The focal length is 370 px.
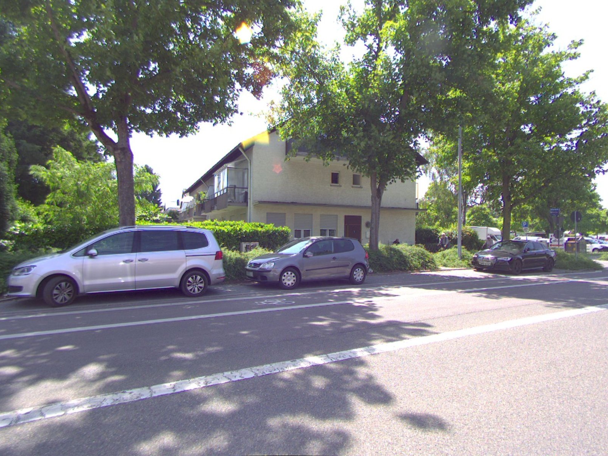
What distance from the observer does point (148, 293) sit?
9.06m

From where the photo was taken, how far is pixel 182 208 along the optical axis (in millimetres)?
43117

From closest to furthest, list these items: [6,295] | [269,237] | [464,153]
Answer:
1. [6,295]
2. [269,237]
3. [464,153]

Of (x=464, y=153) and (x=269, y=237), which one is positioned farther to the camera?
(x=464, y=153)

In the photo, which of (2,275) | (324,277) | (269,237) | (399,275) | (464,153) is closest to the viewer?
(2,275)

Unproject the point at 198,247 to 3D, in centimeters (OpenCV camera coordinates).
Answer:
(-267, 48, 928)

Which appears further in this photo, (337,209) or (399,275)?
(337,209)

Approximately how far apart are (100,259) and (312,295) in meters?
4.89

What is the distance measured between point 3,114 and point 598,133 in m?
24.9

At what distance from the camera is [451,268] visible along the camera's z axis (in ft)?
55.5

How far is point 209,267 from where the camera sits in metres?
9.38

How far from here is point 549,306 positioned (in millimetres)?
7658

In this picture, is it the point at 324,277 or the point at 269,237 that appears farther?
the point at 269,237

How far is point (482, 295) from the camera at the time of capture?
365 inches

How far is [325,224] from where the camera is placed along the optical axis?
79.6 ft

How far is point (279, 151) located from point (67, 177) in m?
11.8

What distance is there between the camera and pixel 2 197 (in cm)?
1291

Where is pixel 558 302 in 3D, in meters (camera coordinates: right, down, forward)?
(5.40, 1.53, 8.20)

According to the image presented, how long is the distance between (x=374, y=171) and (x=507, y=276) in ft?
21.1

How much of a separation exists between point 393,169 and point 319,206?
860 cm

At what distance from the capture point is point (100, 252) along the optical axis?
26.4ft

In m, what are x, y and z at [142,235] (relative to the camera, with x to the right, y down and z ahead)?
(-3.75, 0.16, 8.52)

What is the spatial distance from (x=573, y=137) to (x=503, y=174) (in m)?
4.10
